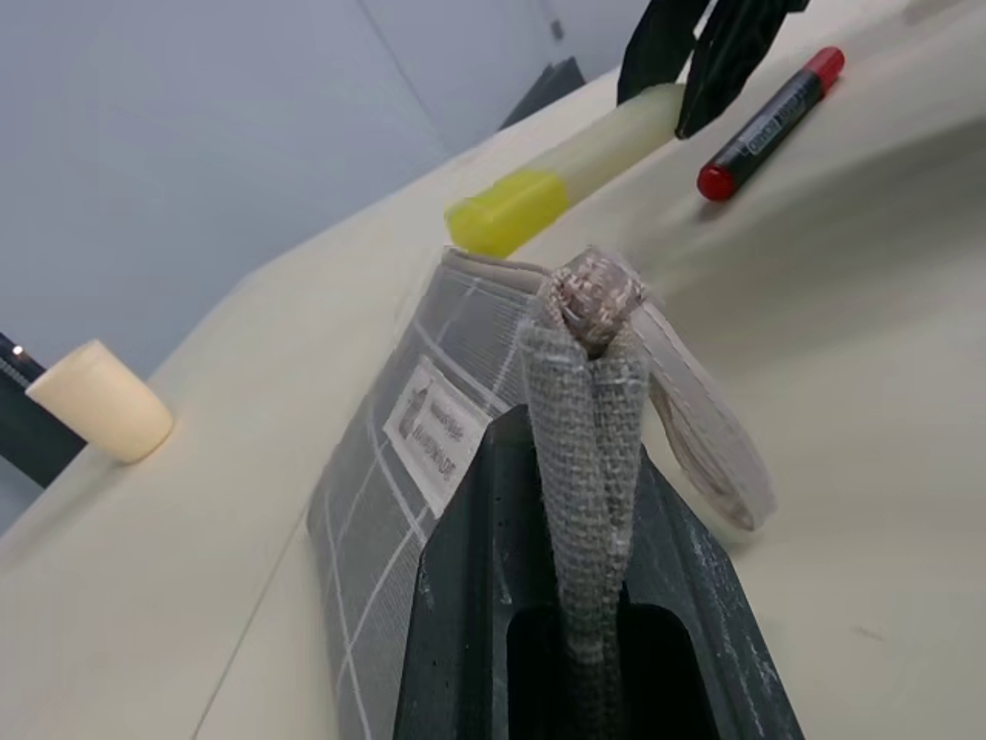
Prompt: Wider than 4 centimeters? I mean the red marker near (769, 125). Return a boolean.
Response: false

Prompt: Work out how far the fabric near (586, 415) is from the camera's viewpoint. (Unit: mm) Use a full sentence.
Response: The range from the camera to the fabric near (586, 415) is 60 millimeters.

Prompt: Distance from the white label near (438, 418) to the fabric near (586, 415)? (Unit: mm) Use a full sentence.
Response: A string stretched from the fabric near (586, 415) to the white label near (438, 418) would measure 104 millimeters.

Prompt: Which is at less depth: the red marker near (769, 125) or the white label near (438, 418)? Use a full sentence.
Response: Between the red marker near (769, 125) and the white label near (438, 418), the one closer to the camera is the white label.

